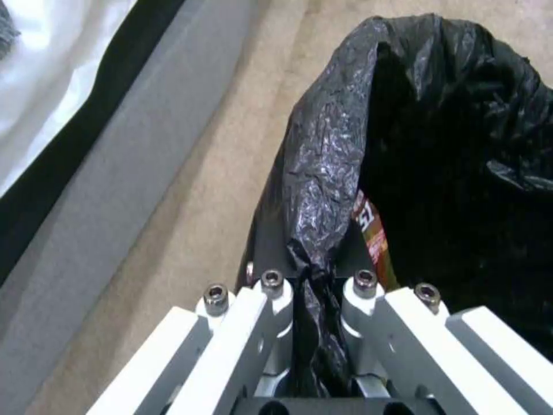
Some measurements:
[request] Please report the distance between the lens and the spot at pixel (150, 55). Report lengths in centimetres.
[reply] around 46.1 centimetres
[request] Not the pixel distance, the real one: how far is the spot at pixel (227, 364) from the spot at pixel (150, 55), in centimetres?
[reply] around 49.2 centimetres
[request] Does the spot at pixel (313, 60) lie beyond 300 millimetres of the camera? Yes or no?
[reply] yes
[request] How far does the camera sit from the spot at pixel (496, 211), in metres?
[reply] around 0.180 metres
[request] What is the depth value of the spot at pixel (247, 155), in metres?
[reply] around 0.607 metres
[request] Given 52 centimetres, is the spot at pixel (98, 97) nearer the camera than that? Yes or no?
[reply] yes
